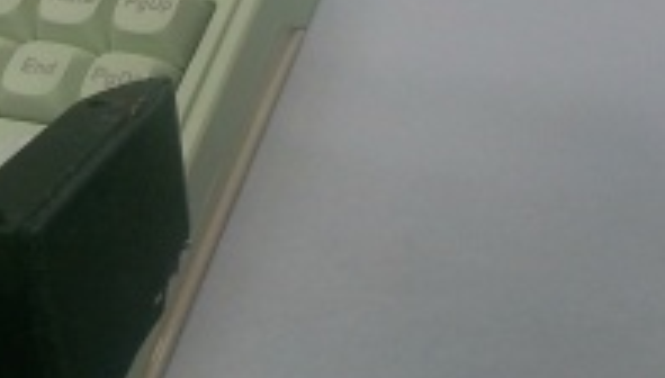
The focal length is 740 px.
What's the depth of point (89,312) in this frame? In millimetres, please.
~78 mm
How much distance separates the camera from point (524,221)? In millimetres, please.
~168 mm
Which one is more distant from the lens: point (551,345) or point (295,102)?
point (295,102)
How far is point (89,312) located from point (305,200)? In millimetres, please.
~103 mm
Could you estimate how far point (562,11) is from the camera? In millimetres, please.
~199 mm
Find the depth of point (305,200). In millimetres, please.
~179 mm
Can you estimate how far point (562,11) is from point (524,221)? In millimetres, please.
~68 mm
